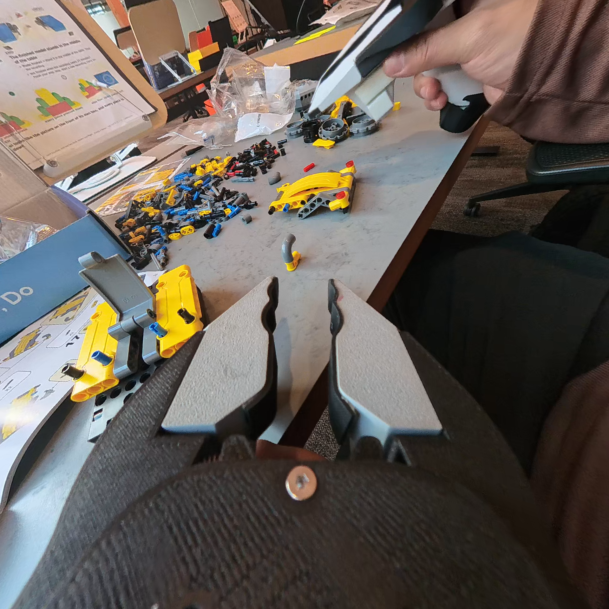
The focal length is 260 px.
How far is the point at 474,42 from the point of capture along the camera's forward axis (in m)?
0.183

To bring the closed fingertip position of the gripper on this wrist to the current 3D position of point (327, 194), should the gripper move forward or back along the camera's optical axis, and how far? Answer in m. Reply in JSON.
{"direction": "forward", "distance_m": 0.078}

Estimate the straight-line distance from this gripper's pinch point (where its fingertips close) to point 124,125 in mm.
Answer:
567

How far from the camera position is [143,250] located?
27.7 cm

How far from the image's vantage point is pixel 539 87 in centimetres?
19.4

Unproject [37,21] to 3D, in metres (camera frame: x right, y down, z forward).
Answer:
(-0.450, -0.477, 0.431)

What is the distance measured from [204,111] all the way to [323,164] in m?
3.851

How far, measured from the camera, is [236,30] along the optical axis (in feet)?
14.598

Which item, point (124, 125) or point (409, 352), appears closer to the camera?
point (409, 352)

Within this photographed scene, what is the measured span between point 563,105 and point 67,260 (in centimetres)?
44.7

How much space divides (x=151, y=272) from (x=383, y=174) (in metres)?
0.250

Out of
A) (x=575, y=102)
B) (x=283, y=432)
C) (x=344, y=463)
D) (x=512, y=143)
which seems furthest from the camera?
(x=512, y=143)

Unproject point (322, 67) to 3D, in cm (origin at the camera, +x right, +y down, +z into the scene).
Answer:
(4.5, -58.4, 62.9)

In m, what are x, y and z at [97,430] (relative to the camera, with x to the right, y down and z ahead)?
(-0.099, 0.060, 0.122)

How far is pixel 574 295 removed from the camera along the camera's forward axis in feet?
0.697

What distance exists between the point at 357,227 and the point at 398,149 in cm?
14.5

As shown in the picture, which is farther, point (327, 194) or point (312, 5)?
point (312, 5)

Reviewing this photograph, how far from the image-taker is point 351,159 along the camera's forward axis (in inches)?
11.95

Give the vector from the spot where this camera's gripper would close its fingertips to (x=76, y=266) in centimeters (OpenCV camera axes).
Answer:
(-22.5, -2.3, 10.0)

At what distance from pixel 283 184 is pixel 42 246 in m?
0.243

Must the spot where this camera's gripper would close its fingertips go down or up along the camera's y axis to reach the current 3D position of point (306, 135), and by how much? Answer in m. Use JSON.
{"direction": "up", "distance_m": 0.233}

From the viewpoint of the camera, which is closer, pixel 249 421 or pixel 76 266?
pixel 249 421

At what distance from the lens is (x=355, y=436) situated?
7.3cm

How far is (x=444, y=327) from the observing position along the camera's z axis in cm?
24.6

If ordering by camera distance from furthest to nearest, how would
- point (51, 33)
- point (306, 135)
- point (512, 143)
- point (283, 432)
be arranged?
point (512, 143) → point (51, 33) → point (306, 135) → point (283, 432)

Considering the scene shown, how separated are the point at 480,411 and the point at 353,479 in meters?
0.041

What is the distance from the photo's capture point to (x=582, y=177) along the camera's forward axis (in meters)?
0.206
